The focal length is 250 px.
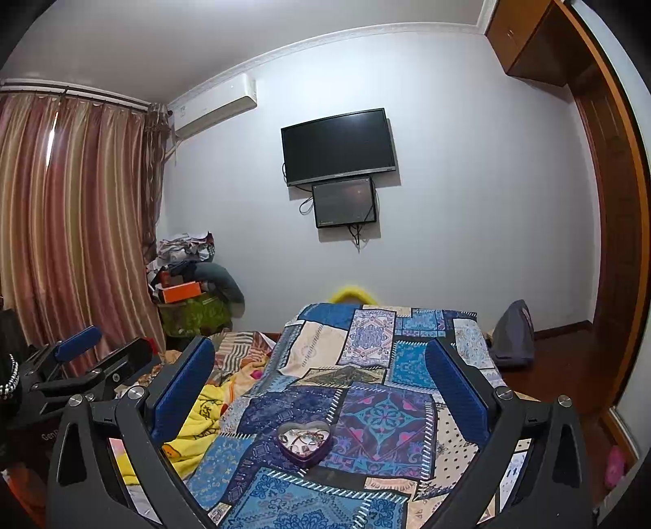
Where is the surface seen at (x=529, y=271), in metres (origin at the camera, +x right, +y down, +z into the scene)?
(1.475, 0.014, 1.283)

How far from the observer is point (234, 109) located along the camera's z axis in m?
1.676

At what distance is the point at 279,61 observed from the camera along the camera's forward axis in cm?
152.1

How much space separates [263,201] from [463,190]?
1396 millimetres

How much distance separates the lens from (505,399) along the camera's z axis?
6.5 centimetres

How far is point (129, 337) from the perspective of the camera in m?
1.459

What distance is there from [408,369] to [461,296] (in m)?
1.060

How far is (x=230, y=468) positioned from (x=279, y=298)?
5.126 ft

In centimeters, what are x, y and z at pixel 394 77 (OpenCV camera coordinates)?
(53.7, -134.6, 132.1)

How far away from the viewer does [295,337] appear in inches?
34.33

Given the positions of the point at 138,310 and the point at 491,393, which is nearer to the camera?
the point at 491,393

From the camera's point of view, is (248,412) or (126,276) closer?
(248,412)

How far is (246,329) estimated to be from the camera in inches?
79.40

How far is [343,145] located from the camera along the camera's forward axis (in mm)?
1470

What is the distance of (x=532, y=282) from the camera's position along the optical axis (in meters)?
1.287

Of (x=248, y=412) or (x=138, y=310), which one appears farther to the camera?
(x=138, y=310)

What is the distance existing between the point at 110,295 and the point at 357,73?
2.441 metres

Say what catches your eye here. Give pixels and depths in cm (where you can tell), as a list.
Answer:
- dark bag [514, 340]: 113.9 cm
- wooden door [610, 252]
